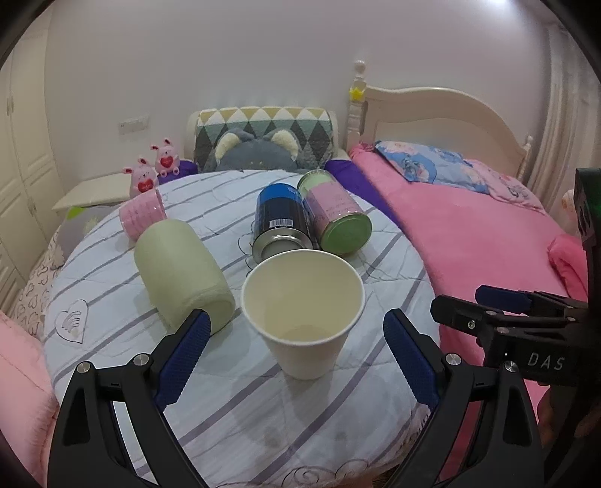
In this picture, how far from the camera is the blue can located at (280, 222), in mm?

~232 mm

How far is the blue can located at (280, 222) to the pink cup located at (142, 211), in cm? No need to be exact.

~20 cm

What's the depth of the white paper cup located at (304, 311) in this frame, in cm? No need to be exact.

~18 cm

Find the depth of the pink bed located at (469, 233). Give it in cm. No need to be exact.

~60 cm

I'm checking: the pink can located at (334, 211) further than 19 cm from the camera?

Yep

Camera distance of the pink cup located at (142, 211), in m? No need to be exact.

~0.27 m

